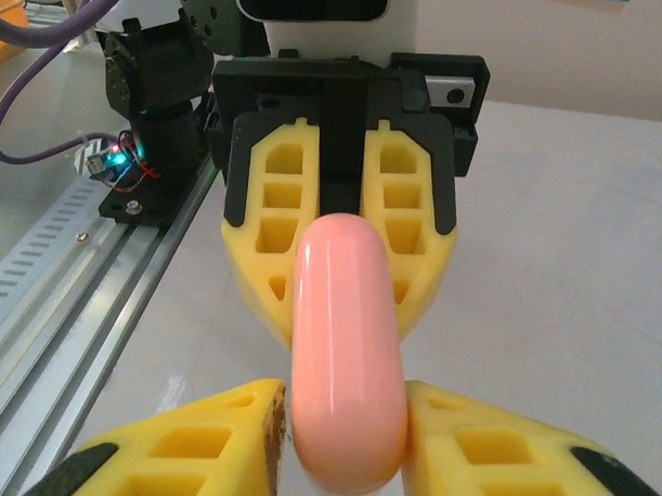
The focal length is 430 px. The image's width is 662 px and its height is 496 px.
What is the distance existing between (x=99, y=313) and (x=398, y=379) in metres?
0.313

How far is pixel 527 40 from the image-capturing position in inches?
24.26

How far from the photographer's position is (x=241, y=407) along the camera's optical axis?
0.076 meters

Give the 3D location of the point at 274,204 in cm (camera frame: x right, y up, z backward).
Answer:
(-1.6, 1.3, -12.3)

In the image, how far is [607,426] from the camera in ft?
0.923

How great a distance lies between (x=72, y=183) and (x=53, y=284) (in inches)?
5.33

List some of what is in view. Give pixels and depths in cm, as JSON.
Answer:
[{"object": "charging case", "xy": [348, 335], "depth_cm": 7.6}]

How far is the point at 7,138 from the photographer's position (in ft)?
1.554

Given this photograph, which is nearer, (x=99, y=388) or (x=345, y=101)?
(x=345, y=101)

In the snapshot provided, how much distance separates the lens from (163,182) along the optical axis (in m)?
0.420

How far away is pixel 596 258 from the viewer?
0.395 meters

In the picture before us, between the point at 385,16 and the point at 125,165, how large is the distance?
374 millimetres

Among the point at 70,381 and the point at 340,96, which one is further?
the point at 70,381

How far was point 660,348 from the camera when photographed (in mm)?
328

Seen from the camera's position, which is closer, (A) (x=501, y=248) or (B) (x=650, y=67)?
(A) (x=501, y=248)

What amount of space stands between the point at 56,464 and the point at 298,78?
10.25 inches

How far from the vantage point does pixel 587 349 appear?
12.73 inches

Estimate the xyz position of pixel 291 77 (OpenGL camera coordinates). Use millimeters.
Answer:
(-13, 55, -137)
